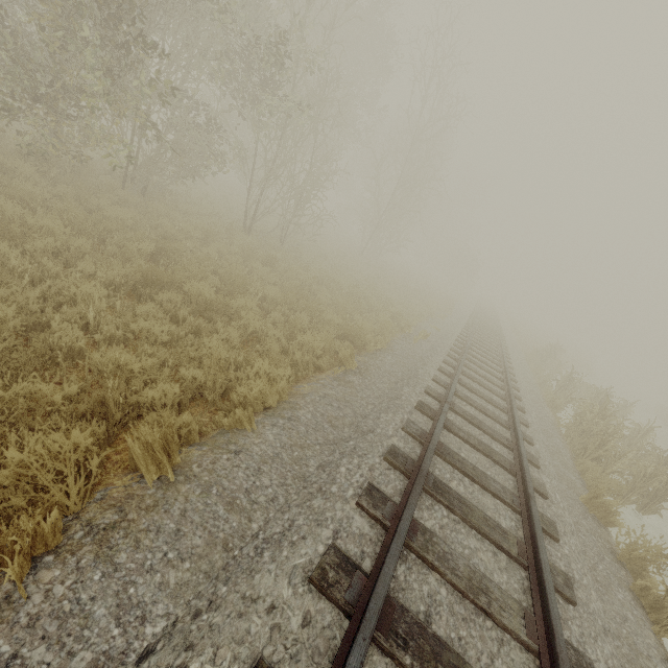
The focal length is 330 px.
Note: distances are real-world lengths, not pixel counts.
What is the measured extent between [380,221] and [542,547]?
22366 mm

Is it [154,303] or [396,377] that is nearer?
[154,303]

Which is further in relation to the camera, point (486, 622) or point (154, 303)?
point (154, 303)

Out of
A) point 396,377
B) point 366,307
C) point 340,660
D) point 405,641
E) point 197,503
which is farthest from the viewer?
point 366,307

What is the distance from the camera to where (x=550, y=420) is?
34.2 feet

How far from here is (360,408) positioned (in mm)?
5543

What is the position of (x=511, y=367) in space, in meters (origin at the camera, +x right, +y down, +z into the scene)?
(7.16, 1.37, 13.45)

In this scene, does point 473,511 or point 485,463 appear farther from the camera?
point 485,463

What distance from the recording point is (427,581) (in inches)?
121

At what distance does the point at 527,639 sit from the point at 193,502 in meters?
3.18

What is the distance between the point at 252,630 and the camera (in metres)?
2.15

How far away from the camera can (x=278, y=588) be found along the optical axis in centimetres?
244

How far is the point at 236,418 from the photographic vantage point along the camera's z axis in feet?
13.2

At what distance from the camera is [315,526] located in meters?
3.04

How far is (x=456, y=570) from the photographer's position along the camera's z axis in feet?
10.7

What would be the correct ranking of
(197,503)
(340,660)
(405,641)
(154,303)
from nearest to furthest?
(340,660), (405,641), (197,503), (154,303)

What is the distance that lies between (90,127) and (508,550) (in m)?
13.2

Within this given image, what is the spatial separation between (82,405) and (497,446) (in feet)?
21.5

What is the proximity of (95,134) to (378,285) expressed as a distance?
519 inches

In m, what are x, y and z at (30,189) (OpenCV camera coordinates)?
(-6.59, -3.14, 7.25)

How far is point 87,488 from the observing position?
2.86 metres

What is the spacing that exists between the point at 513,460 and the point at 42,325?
773 cm
